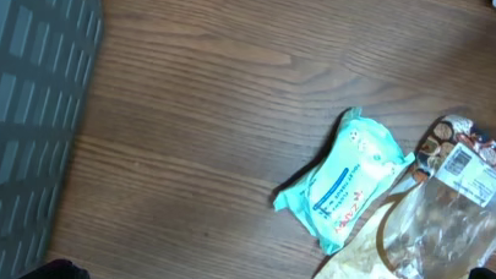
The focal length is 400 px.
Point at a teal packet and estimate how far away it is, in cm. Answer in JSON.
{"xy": [332, 193], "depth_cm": 35.4}
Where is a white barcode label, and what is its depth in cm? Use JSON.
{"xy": [464, 173], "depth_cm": 35.7}
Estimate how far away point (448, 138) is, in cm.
38.3
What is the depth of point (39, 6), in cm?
23.6
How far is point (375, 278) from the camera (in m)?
0.358
